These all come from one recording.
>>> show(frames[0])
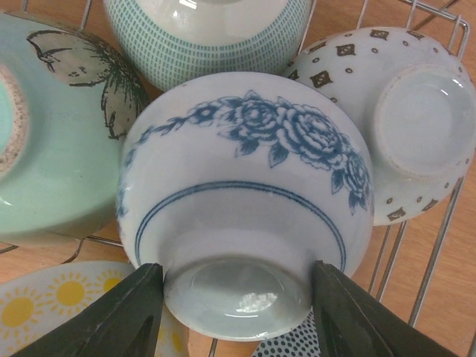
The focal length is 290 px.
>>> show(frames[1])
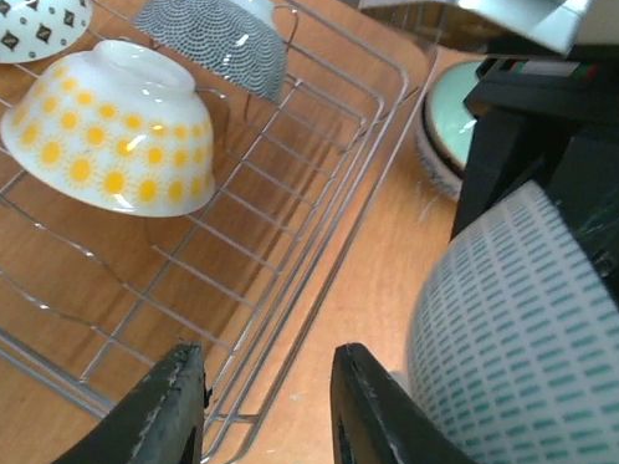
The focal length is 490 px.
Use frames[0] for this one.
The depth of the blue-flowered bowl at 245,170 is 8.9 cm.
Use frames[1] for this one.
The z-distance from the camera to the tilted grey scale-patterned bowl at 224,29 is 28.8 cm.
